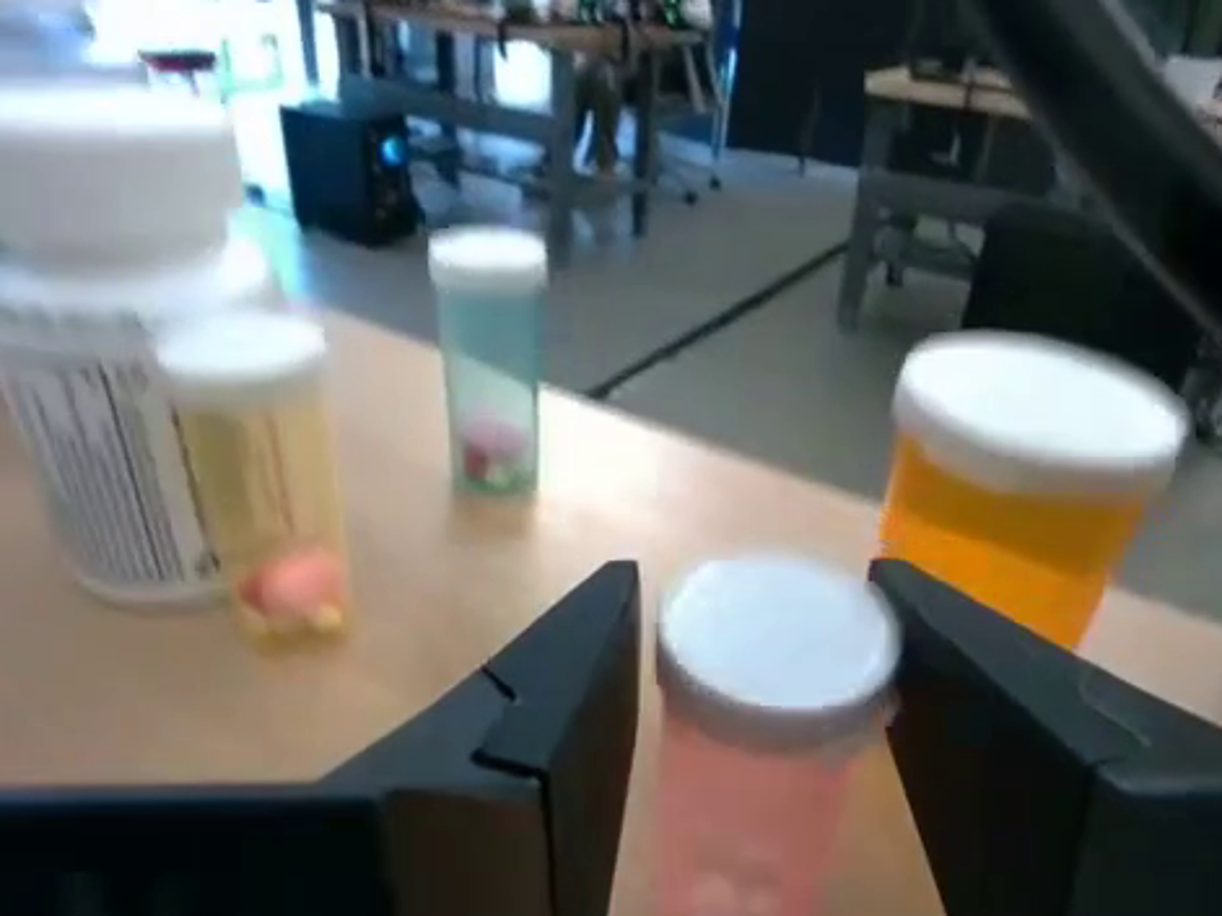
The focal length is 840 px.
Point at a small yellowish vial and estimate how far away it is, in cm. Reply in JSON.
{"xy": [239, 359], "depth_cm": 13.3}
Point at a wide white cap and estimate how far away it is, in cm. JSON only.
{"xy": [94, 169], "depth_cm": 12.3}
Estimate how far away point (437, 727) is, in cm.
6.3
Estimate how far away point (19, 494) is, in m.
0.197
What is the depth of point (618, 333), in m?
2.620
